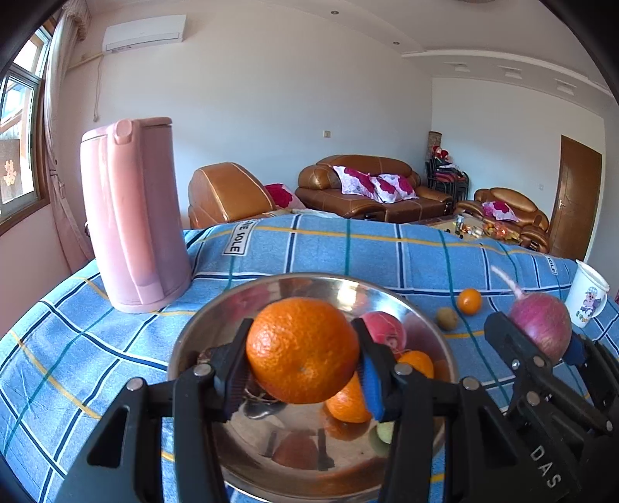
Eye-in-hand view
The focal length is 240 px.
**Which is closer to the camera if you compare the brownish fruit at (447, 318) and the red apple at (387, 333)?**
The red apple.

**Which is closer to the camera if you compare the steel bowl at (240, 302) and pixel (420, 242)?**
The steel bowl at (240, 302).

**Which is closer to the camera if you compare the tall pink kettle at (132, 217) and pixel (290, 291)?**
The tall pink kettle at (132, 217).

